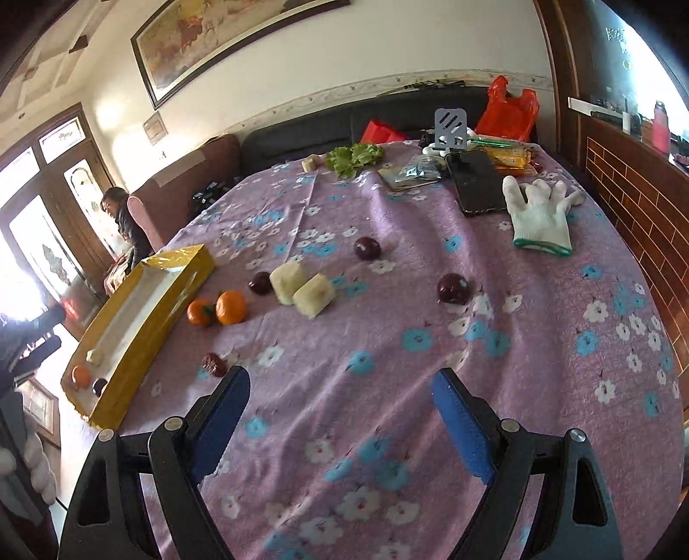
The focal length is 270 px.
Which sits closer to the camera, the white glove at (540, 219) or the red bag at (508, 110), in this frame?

white glove

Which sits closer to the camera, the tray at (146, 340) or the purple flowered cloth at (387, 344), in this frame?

purple flowered cloth

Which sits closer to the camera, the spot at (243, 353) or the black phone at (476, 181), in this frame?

spot at (243, 353)

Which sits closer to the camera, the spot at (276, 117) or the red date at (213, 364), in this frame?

red date at (213, 364)

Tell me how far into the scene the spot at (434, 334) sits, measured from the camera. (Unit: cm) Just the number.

19.9

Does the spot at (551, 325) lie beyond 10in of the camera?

No.

